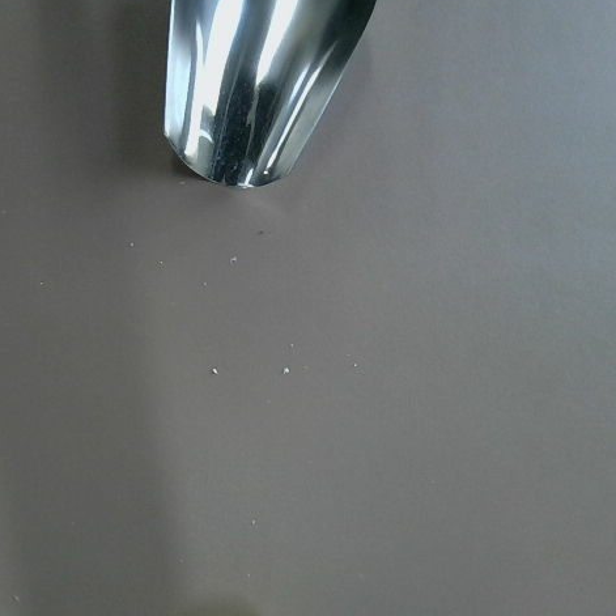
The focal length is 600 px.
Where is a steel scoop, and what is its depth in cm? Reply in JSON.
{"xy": [255, 81], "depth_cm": 30.4}
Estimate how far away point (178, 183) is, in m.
0.327
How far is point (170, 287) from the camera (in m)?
0.330
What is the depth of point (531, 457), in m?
0.334
